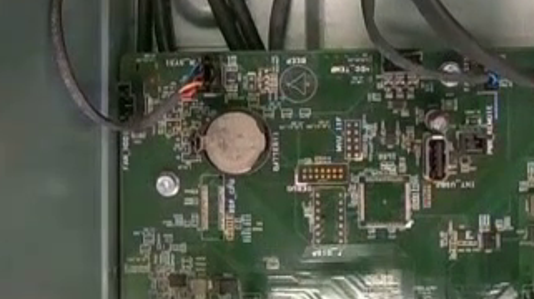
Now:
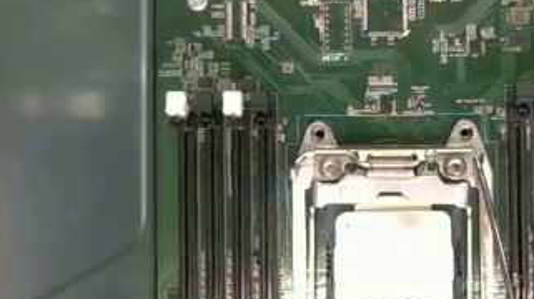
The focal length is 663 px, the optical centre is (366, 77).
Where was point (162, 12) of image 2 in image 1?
[127, 197]
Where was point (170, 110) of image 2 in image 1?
out of view
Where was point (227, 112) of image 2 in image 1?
out of view
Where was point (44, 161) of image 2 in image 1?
out of view
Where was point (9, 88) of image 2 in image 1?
out of view
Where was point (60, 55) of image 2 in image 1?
out of view
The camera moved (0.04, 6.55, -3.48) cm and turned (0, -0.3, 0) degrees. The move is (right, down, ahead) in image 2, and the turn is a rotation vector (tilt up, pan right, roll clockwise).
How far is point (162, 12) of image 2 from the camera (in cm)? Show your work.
Same point in image 1: (127, 197)
Lens distortion: small
Without the rotation = (127, 197) rotated by (0, 0.3, 0) degrees = (131, 197)
Parallax in y = 197 - 12 = 185 px
Pixels from centre = 197 - 77 = 120 px
Depth = (focal length × move down - pixels from centre × move ahead) / parallax = (663 × 6.55 - 120 × (-3.48)) / 185 = (4342.65 - (-417.6)) / 185 = 4760.25 / 185 = 25.7 cm
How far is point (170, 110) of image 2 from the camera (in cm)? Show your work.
Same point in image 1: out of view, so can't triangulate
Depth by eye ≈ 23.5 cm
